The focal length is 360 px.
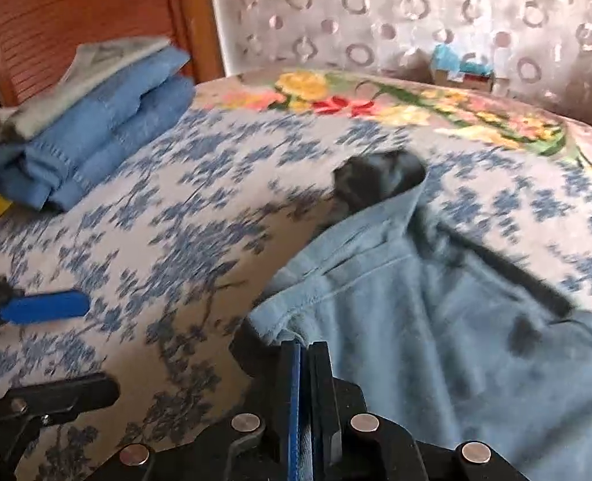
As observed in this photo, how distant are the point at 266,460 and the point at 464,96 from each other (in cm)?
119.6

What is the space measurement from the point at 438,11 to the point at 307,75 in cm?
99.8

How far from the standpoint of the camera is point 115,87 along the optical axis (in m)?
0.344

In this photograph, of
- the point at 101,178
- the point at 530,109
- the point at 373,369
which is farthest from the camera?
the point at 530,109

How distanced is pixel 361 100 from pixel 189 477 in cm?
108.3

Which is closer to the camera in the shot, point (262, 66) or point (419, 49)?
point (419, 49)

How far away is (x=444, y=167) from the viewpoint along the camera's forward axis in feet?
0.900

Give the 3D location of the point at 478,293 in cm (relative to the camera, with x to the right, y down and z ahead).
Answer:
(9.5, 2.6, 17.5)

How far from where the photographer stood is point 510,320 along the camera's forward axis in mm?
159

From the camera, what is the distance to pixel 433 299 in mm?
176

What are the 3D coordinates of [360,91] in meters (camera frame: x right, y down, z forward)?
(0.196, -0.458, 1.059)

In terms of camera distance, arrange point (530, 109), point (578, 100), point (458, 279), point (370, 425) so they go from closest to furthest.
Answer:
point (370, 425), point (458, 279), point (530, 109), point (578, 100)

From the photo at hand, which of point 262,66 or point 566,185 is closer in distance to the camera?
point 566,185

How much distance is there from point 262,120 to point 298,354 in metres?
0.331

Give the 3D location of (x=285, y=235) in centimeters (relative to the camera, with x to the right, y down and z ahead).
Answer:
(-0.7, -0.3, 23.6)

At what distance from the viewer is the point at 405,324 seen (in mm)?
162

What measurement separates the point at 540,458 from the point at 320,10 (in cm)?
217.2

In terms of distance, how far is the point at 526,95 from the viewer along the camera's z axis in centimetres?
158.6

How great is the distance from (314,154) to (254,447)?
0.903 ft

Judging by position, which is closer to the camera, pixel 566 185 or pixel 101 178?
pixel 566 185

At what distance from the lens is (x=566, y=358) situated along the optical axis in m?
0.135

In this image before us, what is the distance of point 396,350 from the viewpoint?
0.153 metres

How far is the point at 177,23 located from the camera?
106.5cm
